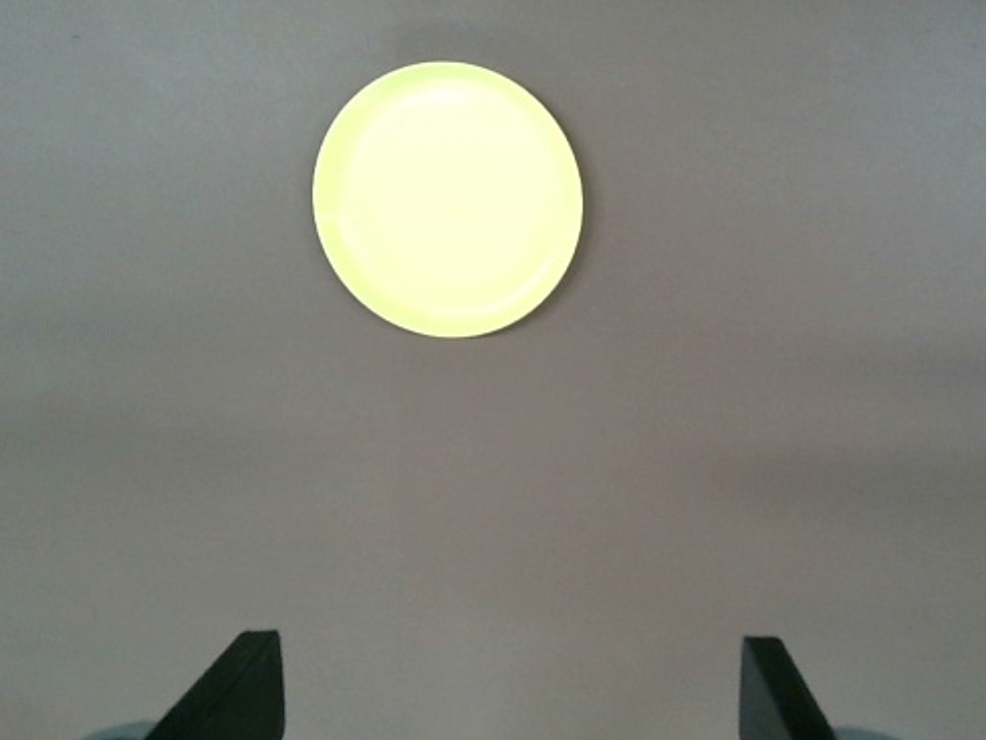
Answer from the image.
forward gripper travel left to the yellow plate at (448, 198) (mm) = 399
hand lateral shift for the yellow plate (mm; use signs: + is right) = -71
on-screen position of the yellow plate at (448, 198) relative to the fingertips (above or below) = above
